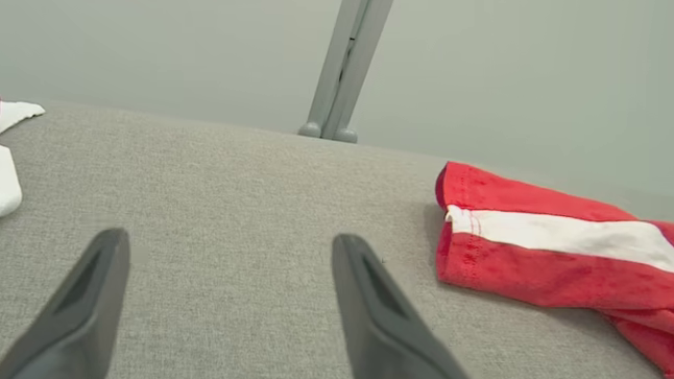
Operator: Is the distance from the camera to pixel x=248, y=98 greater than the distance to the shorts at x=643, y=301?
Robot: Yep.
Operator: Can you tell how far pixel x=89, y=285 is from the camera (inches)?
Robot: 3.1 in.
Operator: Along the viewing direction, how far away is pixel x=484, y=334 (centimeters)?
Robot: 32.2 cm.
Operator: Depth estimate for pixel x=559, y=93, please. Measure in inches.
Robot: 39.8 in.
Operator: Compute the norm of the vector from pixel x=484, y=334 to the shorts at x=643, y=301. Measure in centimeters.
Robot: 9.6 cm.
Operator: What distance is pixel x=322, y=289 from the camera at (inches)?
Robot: 12.1 in.
